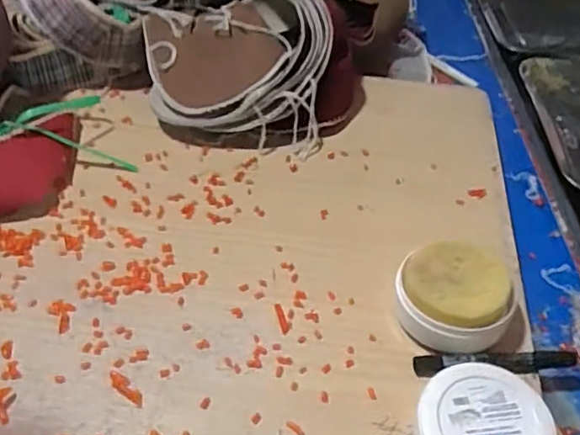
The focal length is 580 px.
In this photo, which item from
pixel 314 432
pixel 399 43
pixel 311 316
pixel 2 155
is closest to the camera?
pixel 314 432

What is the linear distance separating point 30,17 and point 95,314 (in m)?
0.397

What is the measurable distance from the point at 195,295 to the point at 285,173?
0.185 meters

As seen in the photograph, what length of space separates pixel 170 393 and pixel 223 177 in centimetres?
25.7

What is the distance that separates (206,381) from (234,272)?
11.5 centimetres

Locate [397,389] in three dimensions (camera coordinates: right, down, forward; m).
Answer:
(0.088, 0.141, 0.463)

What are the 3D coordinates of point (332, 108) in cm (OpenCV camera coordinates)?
(4.9, -12.6, 67.0)

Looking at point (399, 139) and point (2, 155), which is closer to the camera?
point (2, 155)

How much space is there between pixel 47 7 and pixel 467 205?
53.8cm

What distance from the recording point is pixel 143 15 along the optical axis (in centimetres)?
76.0

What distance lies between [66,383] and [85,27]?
1.426ft

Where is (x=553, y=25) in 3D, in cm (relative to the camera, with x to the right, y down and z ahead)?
(45.8, -33.4, 99.5)

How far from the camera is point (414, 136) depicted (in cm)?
70.1

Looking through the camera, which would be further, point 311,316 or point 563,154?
point 563,154

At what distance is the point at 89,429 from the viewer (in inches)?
17.41

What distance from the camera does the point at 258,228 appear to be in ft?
1.932

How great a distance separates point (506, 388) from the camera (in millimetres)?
439

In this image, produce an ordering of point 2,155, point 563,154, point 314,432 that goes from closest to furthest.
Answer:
1. point 314,432
2. point 2,155
3. point 563,154

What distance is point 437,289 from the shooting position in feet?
1.580

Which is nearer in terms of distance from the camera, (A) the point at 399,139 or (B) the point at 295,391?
(B) the point at 295,391

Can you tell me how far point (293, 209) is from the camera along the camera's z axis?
60.7cm

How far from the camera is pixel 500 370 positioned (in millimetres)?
453

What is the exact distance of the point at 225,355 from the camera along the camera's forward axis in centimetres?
48.3
